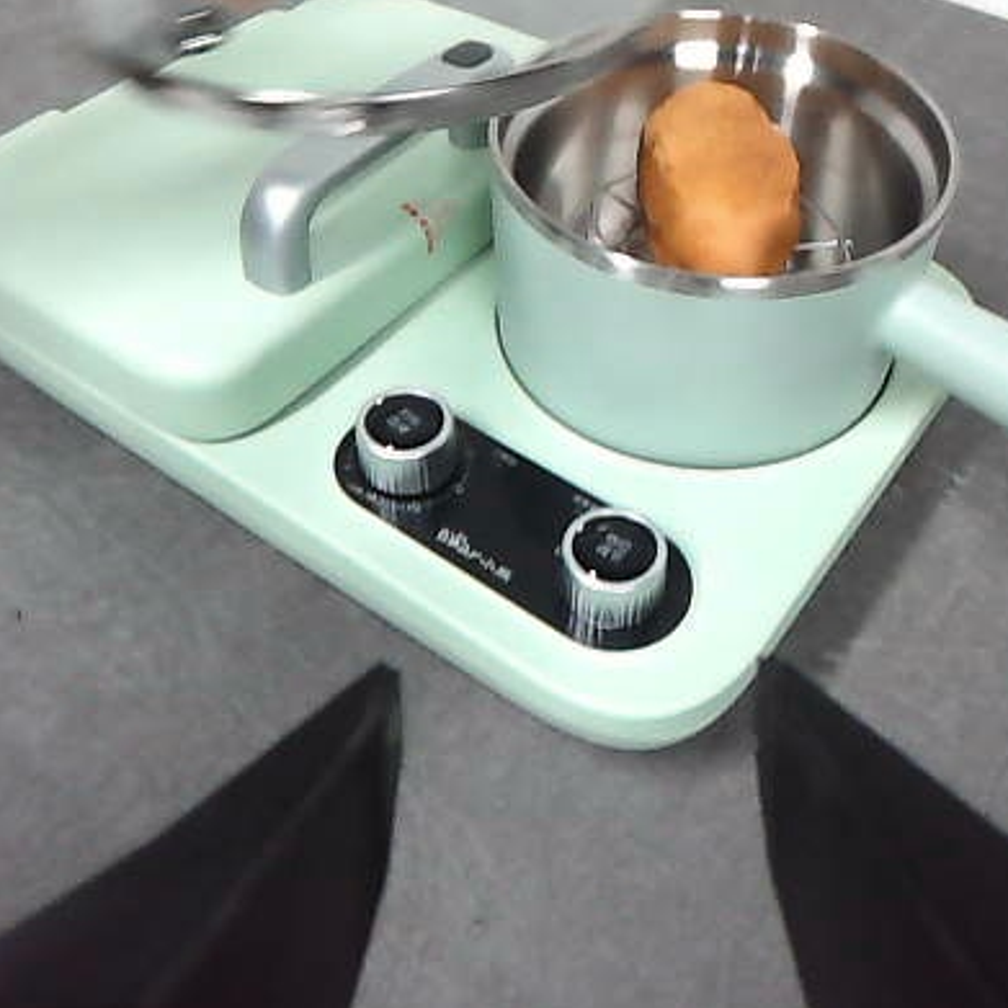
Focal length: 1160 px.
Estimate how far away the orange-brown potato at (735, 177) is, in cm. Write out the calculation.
Actual size ≈ 5.2 cm
Opposite edges: (640, 177), (797, 177)
Size in pixels = 797 - 640 = 157 px
Distance = focal length × actual size / size in pixels = 1160 × 5.2 / 157 = 38.4 cm
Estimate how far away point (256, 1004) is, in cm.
8.2
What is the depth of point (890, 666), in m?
0.411
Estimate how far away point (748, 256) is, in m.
0.376
